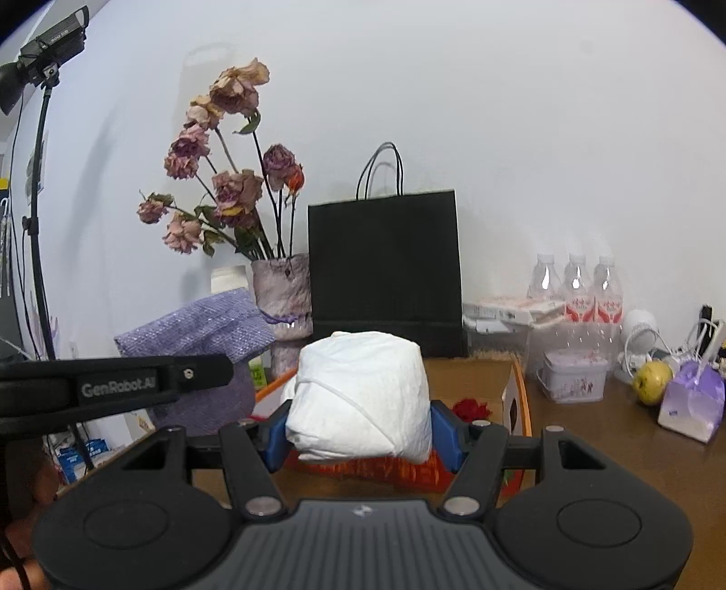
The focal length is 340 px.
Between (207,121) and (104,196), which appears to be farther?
(104,196)

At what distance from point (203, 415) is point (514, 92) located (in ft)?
2.29

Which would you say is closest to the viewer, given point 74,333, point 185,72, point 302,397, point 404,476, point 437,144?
point 302,397

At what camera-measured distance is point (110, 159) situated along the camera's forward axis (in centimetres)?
82.5

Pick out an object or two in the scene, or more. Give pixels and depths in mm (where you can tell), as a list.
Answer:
- small purple bag [692,401]
- yellow-green fruit [651,381]: 371 mm
- pouch [204,336]: 177 mm
- lilac tub [574,376]: 452 mm

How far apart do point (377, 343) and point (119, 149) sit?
4.038 ft

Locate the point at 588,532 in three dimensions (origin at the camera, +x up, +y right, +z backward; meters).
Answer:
(-0.036, 0.039, -0.041)

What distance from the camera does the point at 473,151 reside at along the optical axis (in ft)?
1.78

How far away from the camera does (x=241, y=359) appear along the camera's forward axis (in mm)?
196

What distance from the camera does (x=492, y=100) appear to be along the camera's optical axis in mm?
501

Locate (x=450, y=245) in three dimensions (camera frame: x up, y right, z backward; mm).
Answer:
(123, 128, -483)

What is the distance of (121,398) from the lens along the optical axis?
101 millimetres

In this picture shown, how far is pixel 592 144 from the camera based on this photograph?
45.9 cm

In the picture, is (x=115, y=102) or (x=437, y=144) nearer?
(x=437, y=144)

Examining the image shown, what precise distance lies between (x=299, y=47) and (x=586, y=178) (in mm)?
683

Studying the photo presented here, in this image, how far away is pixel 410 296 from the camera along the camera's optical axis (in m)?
0.53

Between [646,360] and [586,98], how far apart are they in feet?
1.71

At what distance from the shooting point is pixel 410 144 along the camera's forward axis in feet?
1.88
